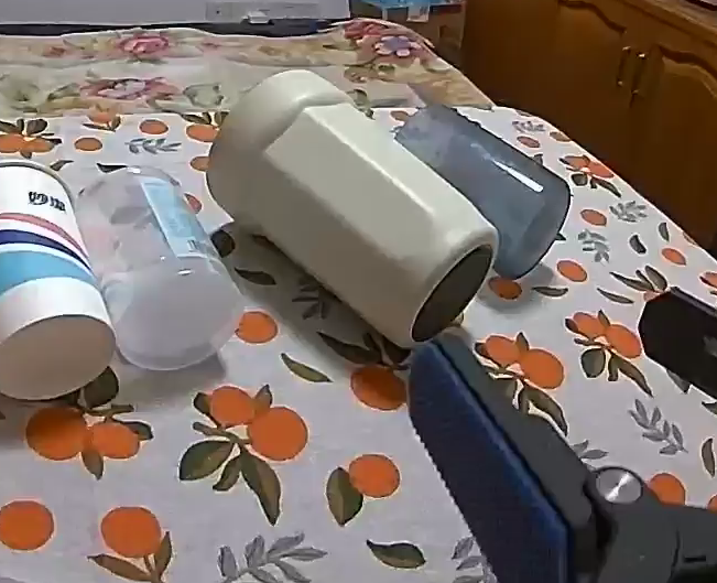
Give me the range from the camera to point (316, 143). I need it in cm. 31 cm
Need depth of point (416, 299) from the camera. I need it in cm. 28 cm
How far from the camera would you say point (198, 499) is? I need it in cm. 23 cm
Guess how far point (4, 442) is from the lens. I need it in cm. 23 cm
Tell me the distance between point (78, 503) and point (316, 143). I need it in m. 0.19 m
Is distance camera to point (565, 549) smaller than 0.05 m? nope
